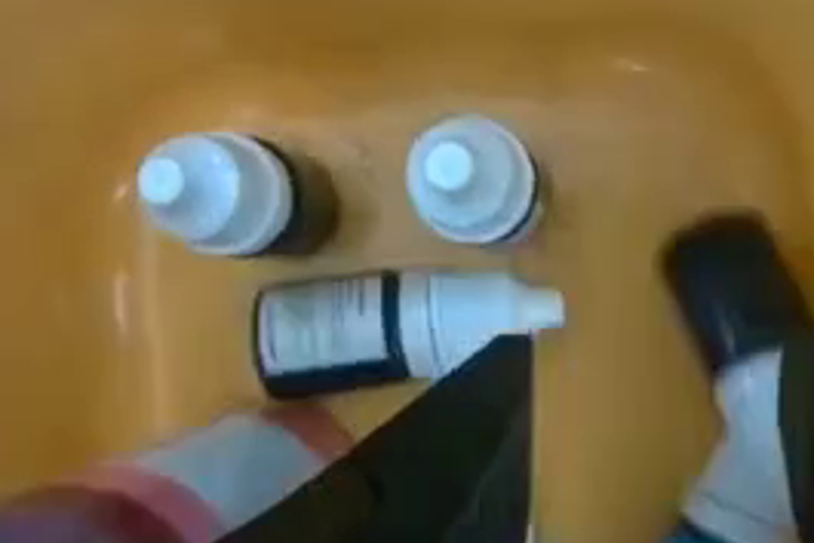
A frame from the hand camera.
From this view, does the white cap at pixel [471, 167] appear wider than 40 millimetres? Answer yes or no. no
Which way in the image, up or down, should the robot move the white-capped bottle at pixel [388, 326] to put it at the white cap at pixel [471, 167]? up
